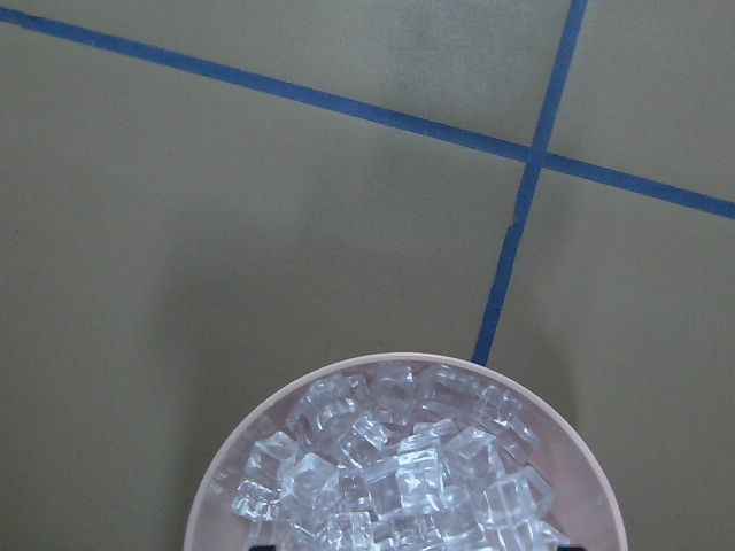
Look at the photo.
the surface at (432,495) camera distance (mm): 274
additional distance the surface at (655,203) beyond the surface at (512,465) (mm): 55
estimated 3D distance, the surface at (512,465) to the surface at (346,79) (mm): 247
